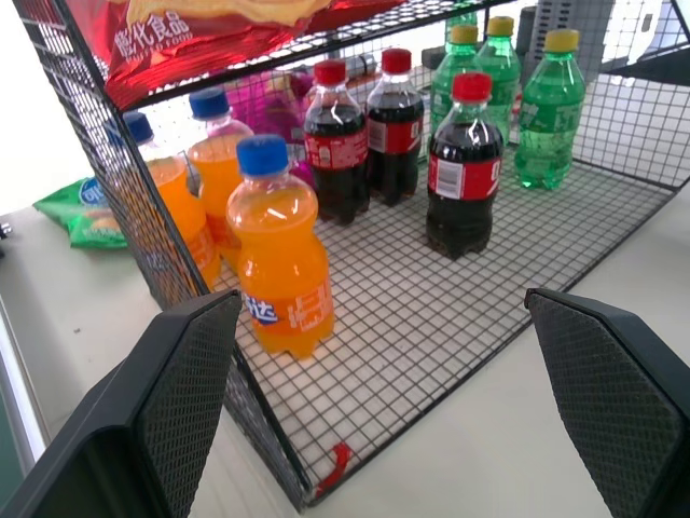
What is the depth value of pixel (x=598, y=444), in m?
0.076
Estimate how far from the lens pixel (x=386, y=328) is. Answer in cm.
33.7
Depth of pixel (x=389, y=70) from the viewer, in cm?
40.0
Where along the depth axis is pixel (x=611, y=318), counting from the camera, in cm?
7.7
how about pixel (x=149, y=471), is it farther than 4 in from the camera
no
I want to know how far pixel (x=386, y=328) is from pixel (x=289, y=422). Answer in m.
0.105
